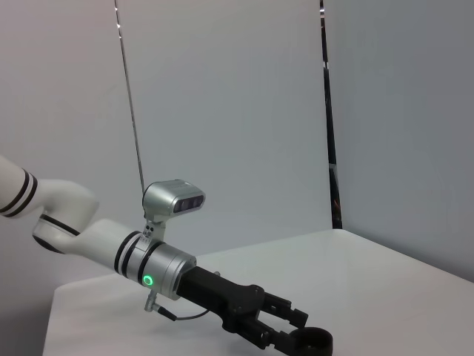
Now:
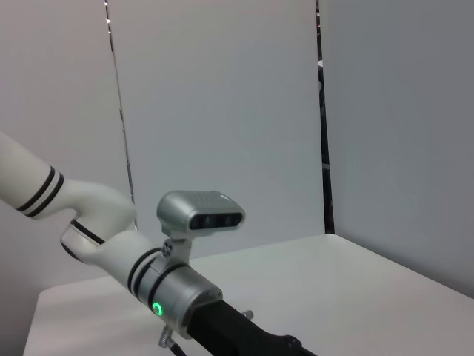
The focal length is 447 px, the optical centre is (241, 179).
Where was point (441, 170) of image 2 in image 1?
[447, 165]
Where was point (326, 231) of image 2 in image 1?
[333, 227]
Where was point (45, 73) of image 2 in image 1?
[58, 77]
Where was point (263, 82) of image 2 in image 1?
[269, 83]
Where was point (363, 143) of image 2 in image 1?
[369, 141]
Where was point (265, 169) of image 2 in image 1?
[272, 168]
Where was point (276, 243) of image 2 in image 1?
[284, 242]
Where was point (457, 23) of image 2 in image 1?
[460, 21]
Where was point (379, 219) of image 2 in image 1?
[386, 215]
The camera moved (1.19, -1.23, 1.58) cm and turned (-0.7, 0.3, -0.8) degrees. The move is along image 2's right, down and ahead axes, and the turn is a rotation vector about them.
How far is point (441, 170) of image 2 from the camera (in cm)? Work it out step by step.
Same point in image 1: (447, 165)
Lens distortion: small
Corrected for the turn = (447, 165) rotated by (0.7, -0.3, 0.8) degrees = (444, 162)
Parallax in y = 162 - 170 = -8 px, too small to triangulate
Depth ≈ 68.0 cm
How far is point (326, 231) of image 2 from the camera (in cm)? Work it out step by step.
Same point in image 1: (333, 227)
Lens distortion: small
Corrected for the turn = (333, 227) rotated by (0.7, -0.3, 0.8) degrees = (330, 223)
Parallax in y = 223 - 231 = -8 px, too small to triangulate
Depth ≈ 100.3 cm
